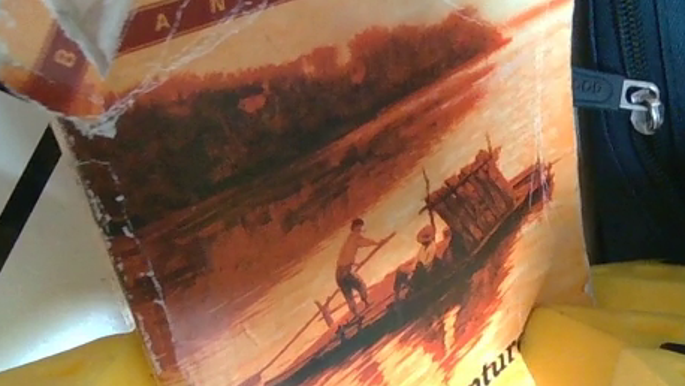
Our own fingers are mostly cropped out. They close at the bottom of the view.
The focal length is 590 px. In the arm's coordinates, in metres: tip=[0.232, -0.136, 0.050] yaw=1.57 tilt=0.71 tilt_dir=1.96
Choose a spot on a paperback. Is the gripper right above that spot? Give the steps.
Paperback: at (352, 198)
Where the gripper would land: (341, 339)
Offset right in the picture: about 0.001 m
Offset up in the picture: about 0.026 m
Picture right, in the arm's axes = (cos(yaw), sin(yaw)) = (cos(1.57), sin(1.57)) = (0.001, 1.000)
Picture up, in the arm's axes = (-sin(yaw), cos(yaw)) = (-1.000, 0.001)
Move = offset right * picture right + offset up * picture up = 0.001 * (0.001, 1.000) + 0.026 * (-1.000, 0.001) = (-0.026, 0.001) m
New position = tip + move = (0.232, -0.136) + (-0.026, 0.001) = (0.206, -0.135) m
Distance to move = sqrt((-0.026)^2 + 0.001^2) = 0.026 m
Lined up (within 0.02 m)? 0.026 >= 0.02, so no
